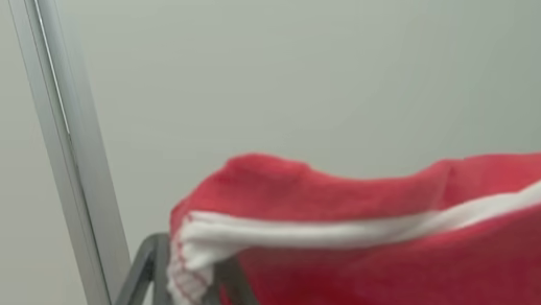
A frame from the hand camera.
Between the point at (344,120) and the point at (311,144), what's the distance (cm)? Roughly is fine.

Just about 8 cm.

How distant is the point at (167,64) from the point at (146,52) (cm)? Roughly is fine.

Best guess: 3 cm.

Which has the larger distance to the camera, the point at (399,98) or the point at (167,64)?

the point at (399,98)

Need the camera-distance difference: the point at (504,111) minus the point at (344,120). Measure in cm. Roughly is fine.

24 cm behind.

quick q: the point at (146,52) farther from cam than the point at (311,144)?

no

Camera-to-point at (119,170) range (cm)? Roughly is fine.

The depth is 64 cm.

How far would I have to move to get from the point at (399,98) to the point at (119,170) in a straight line (cm)? Roughly is fine.

Around 51 cm.

